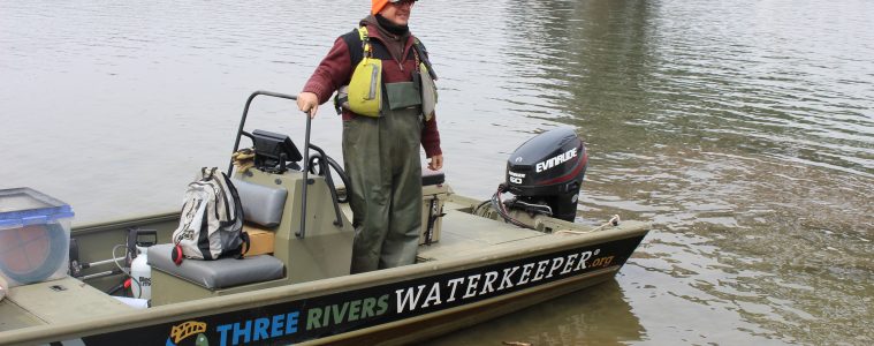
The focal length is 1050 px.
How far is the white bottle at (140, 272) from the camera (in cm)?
612.1
